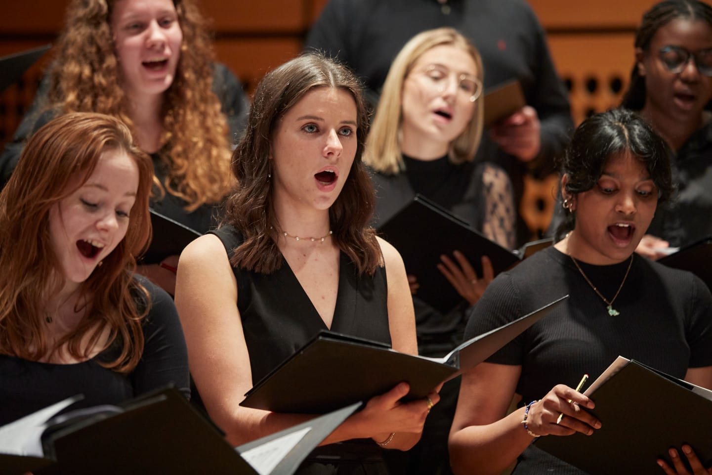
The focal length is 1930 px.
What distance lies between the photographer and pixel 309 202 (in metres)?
4.04

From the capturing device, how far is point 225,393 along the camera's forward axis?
3664mm

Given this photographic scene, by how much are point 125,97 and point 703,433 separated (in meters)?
2.35

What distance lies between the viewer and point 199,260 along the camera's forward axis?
3.80 metres

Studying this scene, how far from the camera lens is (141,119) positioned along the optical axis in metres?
5.54

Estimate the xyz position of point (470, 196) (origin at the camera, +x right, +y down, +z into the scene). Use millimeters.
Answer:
(349, -125, 5855)

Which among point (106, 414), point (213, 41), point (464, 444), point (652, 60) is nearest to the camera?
point (106, 414)

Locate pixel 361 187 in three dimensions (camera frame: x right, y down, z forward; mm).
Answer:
(12, -110, 4254)

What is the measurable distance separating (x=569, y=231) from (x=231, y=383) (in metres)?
1.30

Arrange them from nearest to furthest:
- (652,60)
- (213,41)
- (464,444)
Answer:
(464,444) < (652,60) < (213,41)

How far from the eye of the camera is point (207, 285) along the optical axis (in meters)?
3.77

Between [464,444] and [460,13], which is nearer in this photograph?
[464,444]

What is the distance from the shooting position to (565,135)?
5.37 meters

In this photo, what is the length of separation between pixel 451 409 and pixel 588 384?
3.57 ft

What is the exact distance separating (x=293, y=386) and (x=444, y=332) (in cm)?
214

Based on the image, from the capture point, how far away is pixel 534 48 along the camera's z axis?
6910 mm

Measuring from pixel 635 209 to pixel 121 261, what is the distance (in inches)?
49.8

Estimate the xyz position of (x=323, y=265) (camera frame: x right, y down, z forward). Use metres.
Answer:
(-0.07, 0.06, 4.09)

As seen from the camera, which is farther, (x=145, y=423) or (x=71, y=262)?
(x=71, y=262)

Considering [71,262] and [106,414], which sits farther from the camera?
[71,262]

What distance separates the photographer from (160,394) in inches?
108

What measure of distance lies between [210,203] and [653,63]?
1460 millimetres

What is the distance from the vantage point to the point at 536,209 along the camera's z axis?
7.99 metres
